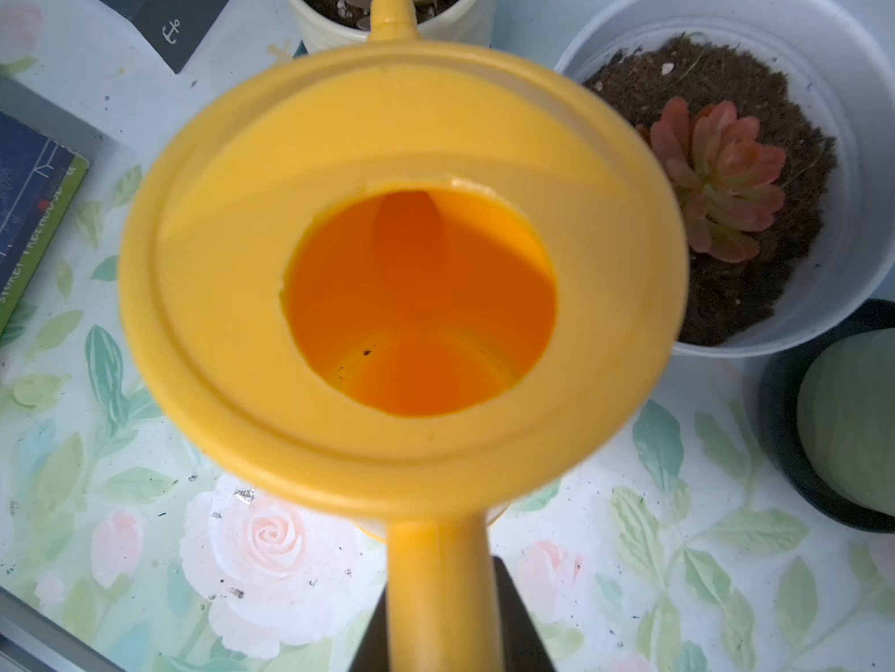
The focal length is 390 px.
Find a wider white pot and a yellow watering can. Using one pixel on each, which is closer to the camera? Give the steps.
Wider white pot: at (800, 34), depth ≈ 14.6 cm
Yellow watering can: at (408, 153), depth ≈ 6.4 cm
Depths: 6.4 < 14.6
Closer to the camera: yellow watering can
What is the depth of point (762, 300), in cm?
16.1
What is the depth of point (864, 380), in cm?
20.2
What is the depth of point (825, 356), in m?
0.23
